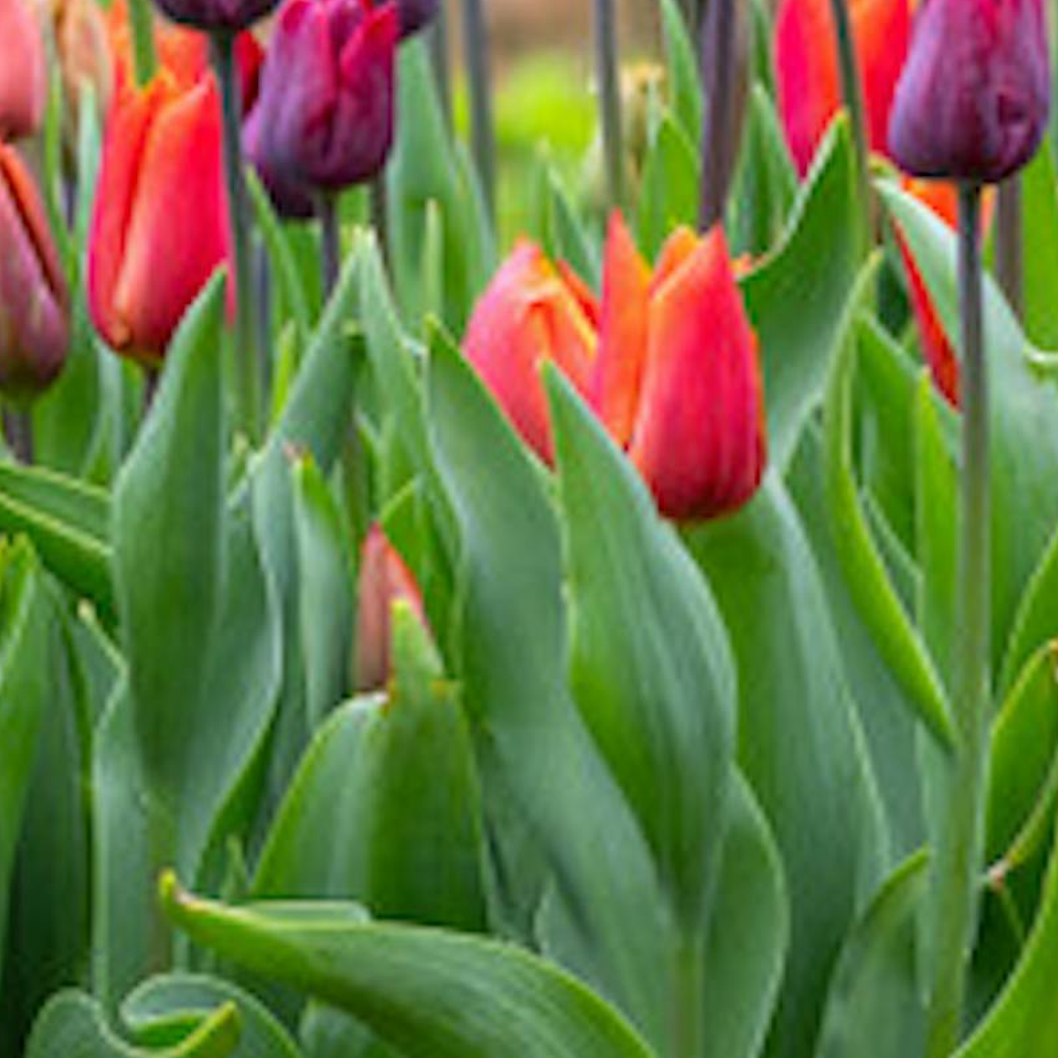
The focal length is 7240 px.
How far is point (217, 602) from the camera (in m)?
1.577
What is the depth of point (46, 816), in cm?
163.4
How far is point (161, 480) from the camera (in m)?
1.568
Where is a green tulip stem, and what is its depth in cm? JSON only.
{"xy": [965, 690], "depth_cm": 151.5}
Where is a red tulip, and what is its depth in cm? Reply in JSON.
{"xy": [680, 373], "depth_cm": 153.2}
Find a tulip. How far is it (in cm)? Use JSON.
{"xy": [157, 215], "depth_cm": 163.1}
